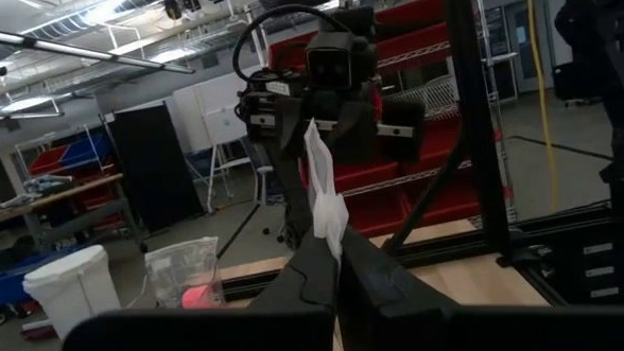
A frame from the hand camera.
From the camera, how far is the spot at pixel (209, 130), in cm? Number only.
495.5
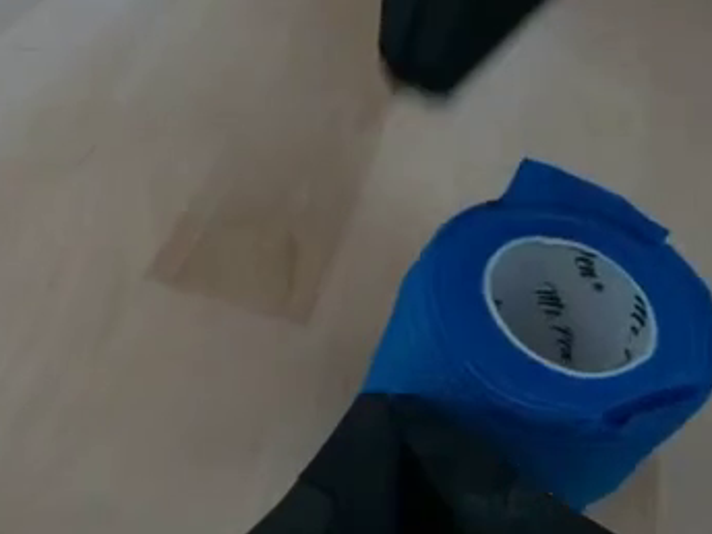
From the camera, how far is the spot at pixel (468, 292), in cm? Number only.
10.9
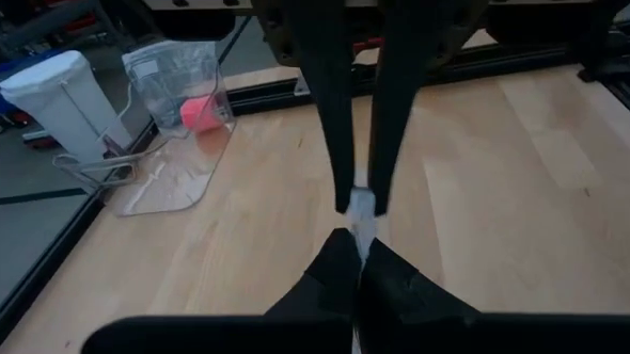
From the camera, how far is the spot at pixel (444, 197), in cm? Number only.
37.8
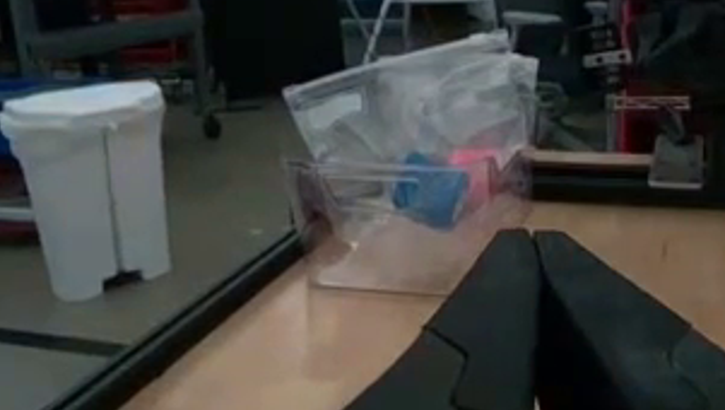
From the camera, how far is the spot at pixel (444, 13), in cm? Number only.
507.7
